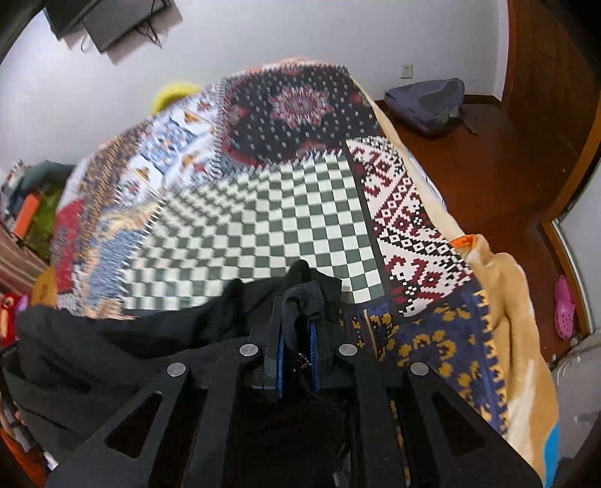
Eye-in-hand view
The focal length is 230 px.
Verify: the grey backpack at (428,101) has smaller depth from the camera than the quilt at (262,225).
no
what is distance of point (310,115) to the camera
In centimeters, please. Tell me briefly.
Point (310,115) lies at roughly 31.9 cm from the camera.
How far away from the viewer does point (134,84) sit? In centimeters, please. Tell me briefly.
The estimated depth of point (134,84) from the camera is 71.6 cm.
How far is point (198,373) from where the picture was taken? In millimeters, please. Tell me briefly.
The range from the camera to point (198,373) is 67 mm.
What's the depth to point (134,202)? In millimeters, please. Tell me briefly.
The camera sees point (134,202) at a depth of 315 mm.
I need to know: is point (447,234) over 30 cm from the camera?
no
